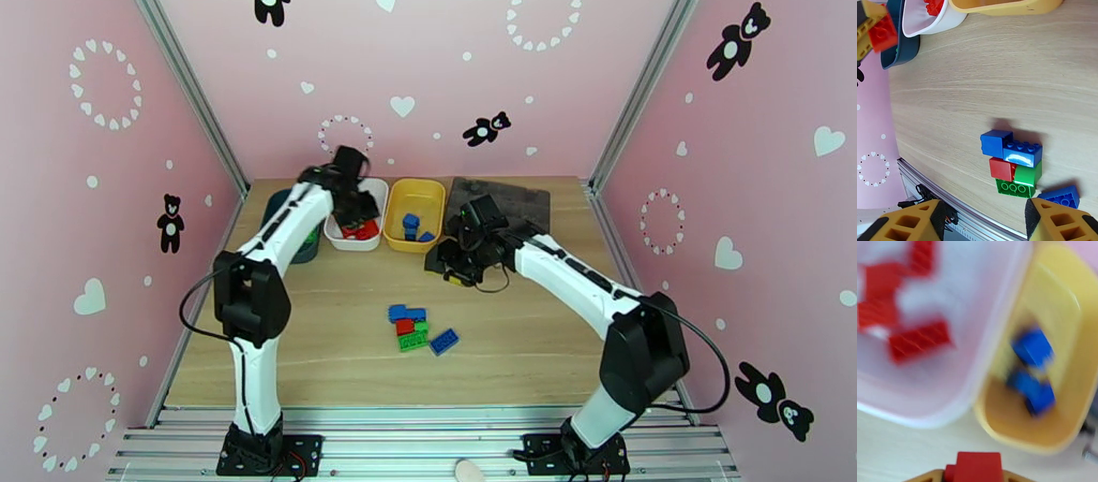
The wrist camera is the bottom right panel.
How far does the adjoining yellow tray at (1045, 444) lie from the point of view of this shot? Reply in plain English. In this image, the depth of the adjoining yellow tray at (1045, 444) is roughly 22.5 cm.
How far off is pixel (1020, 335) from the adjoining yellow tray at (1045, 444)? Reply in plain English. Measured point to point, the adjoining yellow tray at (1045, 444) and pixel (1020, 335) are 14.0 cm apart.
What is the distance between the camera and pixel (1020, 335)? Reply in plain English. Pixel (1020, 335) lies at roughly 26.0 cm from the camera.
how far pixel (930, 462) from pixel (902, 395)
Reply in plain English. Straight-line distance, pixel (930, 462) to pixel (902, 395): 9.7 cm.
